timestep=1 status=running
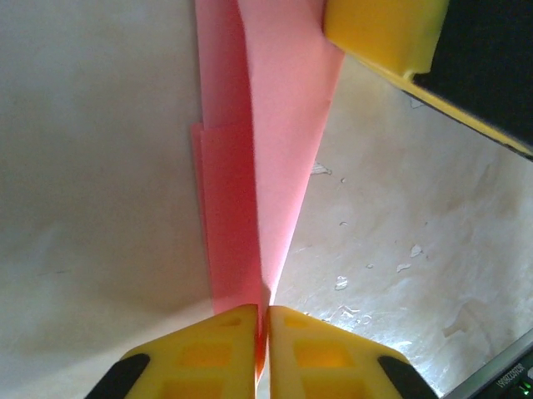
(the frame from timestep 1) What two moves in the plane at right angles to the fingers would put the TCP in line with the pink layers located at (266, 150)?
Right: 0.1 cm, up: 4.4 cm
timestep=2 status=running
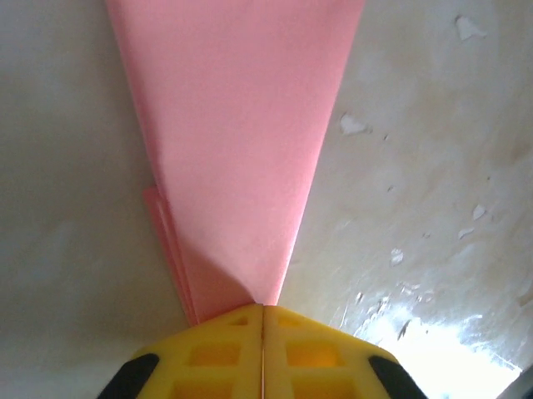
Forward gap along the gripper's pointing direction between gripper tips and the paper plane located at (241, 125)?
~0.5 cm
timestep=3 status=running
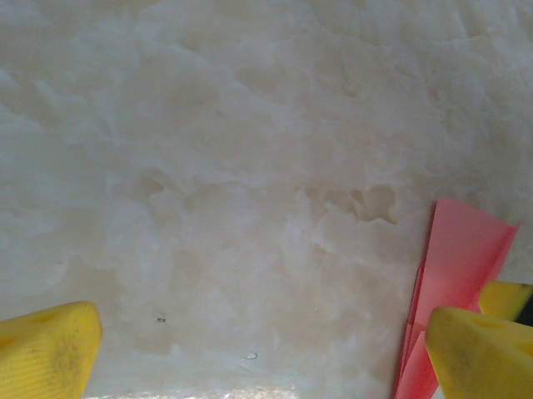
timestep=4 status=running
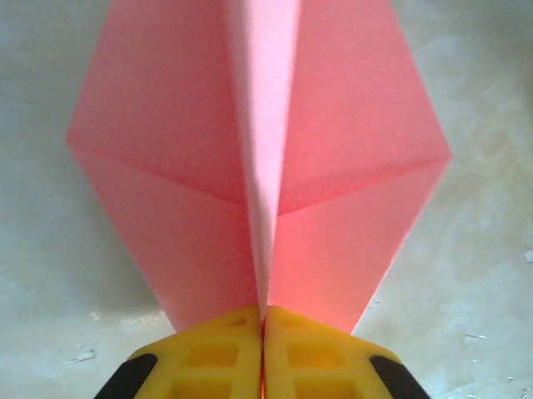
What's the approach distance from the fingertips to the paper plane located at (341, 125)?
~4.3 cm
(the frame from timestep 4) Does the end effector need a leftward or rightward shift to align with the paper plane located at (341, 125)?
Right
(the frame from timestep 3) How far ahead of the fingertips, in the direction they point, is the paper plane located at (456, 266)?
~14.4 cm
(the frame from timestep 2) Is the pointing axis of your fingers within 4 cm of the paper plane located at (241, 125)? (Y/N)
N
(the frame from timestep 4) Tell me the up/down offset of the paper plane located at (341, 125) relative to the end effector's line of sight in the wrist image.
Up: 4.7 cm
